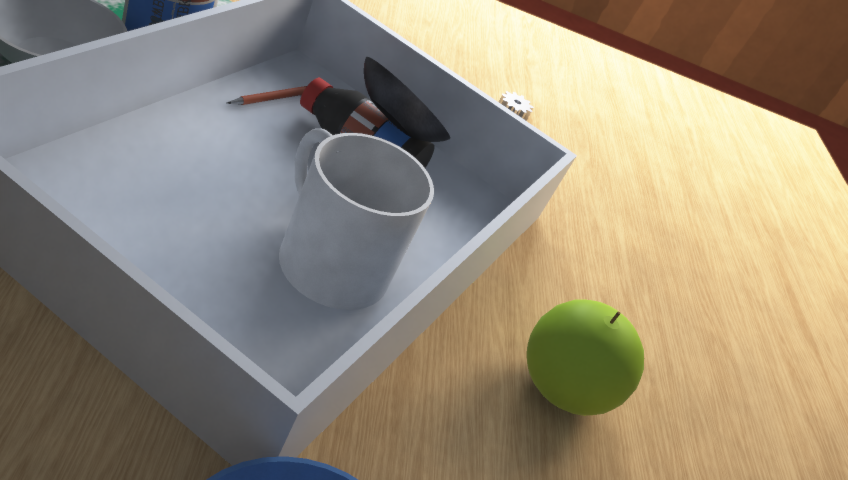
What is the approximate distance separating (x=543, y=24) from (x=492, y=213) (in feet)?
1.55

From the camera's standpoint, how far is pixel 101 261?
1.483ft

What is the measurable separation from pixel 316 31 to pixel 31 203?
40.3cm

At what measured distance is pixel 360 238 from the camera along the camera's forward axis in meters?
0.54

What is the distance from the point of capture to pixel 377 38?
0.77 meters

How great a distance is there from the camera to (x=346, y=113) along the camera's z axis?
69.7cm

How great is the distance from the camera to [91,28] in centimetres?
69.6

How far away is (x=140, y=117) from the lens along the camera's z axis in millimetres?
658

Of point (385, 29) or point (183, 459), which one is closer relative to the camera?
point (183, 459)

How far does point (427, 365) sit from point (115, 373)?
20.8 centimetres

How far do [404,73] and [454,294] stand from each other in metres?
0.25

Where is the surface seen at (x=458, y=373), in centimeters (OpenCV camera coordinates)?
(2.5, 9.5, 58.9)

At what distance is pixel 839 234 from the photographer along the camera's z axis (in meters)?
0.99

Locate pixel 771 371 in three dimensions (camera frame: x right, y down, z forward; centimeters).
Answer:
(30.8, 11.7, 73.4)

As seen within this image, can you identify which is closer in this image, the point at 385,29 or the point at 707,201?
the point at 385,29

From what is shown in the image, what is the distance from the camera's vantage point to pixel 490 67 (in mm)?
964

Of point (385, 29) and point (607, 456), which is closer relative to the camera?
point (607, 456)
